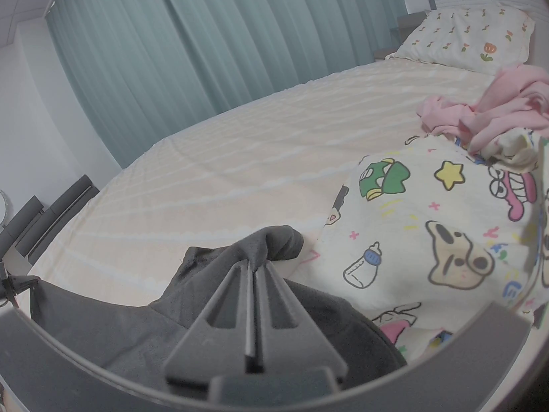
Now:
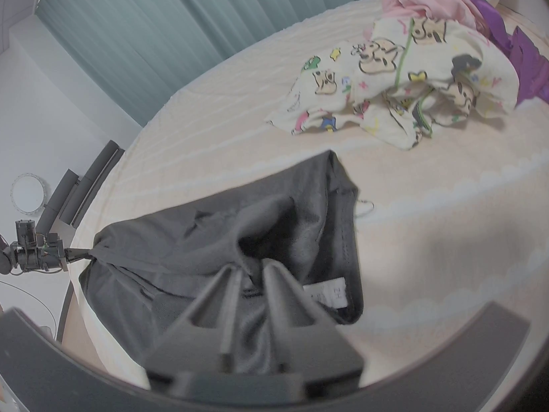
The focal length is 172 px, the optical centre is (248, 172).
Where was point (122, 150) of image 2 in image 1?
[95, 190]
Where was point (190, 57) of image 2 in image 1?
[182, 104]
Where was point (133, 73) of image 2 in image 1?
[121, 108]
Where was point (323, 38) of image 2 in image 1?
[347, 108]
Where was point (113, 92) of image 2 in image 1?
[98, 123]
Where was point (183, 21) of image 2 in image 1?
[180, 66]
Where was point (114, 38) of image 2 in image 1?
[109, 68]
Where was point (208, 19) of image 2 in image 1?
[206, 68]
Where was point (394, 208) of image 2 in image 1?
out of view
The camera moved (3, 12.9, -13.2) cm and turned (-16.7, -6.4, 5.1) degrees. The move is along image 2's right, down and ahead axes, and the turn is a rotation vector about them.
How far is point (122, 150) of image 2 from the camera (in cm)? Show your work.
Match in image 1: (95, 190)
Lens distortion: too large to triangulate
Depth by eye ≈ 202.3 cm
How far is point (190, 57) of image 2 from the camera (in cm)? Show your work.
Match in image 1: (182, 104)
Lens distortion: too large to triangulate
Depth by eye ≈ 141.8 cm
